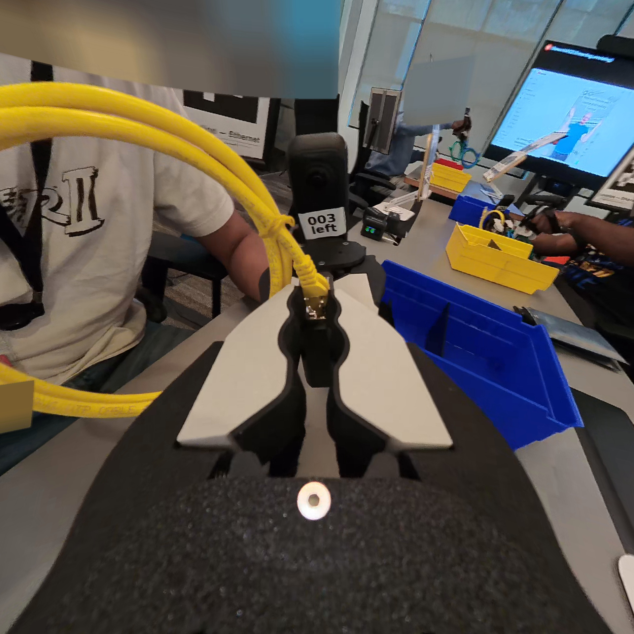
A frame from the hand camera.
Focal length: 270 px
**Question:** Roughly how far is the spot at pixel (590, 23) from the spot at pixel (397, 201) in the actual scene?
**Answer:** 180.1 inches

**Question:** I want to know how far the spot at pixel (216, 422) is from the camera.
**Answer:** 2.6 inches

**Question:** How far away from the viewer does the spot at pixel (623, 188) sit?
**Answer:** 50.9 inches

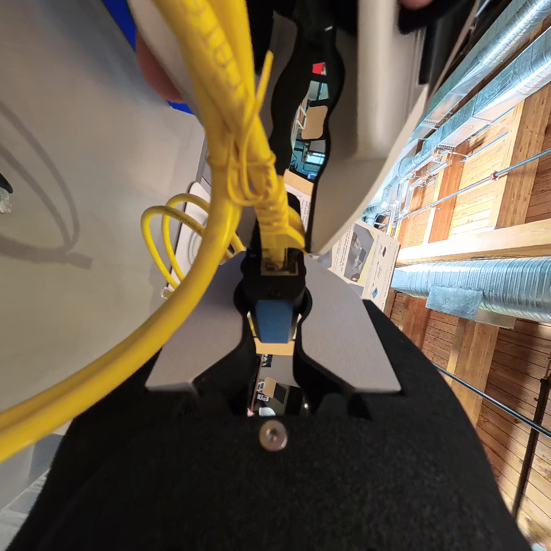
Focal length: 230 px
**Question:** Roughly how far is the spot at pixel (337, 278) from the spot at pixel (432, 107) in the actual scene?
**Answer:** 211.4 inches

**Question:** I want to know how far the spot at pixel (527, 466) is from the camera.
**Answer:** 81.6 inches

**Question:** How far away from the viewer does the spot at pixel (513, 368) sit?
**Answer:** 95.6 inches

